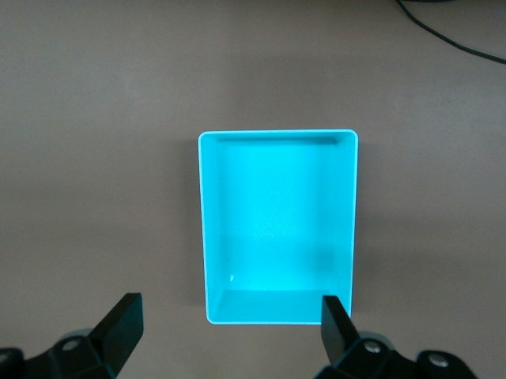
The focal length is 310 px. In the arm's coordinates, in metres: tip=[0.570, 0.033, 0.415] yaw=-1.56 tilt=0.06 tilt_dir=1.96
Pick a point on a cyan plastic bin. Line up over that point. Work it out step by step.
Cyan plastic bin: at (278, 189)
Spot straight below the gripper: (259, 192)
Offset right in the image ≈ 0.036 m
Offset up in the image ≈ 0.006 m
Image right, in the arm's axes = (cos(yaw), sin(yaw)) = (cos(-1.56), sin(-1.56)) = (0.011, -1.000)
Image up, in the arm's axes = (-sin(yaw), cos(yaw)) = (1.000, 0.011)
Move = offset right × image right + offset up × image up = 0.036 × (0.011, -1.000) + 0.006 × (1.000, 0.011) = (0.006, -0.036) m
Goal = tip + move = (0.570, 0.033) + (0.006, -0.036) = (0.576, -0.003) m
Length of the move = √(0.006² + (-0.036)²) = 0.036 m
Already lined up (within 0.02 m)? 0.036 ≥ 0.02, so no
